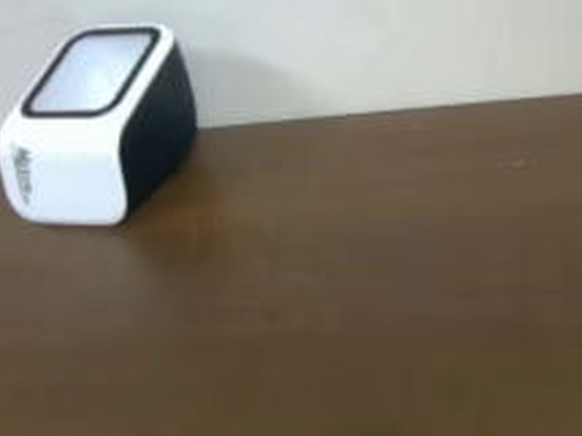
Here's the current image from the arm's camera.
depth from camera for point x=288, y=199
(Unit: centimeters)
Its depth is about 55.1 cm.
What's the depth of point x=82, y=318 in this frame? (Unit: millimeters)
About 481 mm.
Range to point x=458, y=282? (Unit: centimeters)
About 43.2 cm from the camera.
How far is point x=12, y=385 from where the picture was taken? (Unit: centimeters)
Maybe 44.1 cm.
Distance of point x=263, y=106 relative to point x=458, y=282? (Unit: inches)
About 10.7 in apart.
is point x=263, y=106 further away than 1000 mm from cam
no
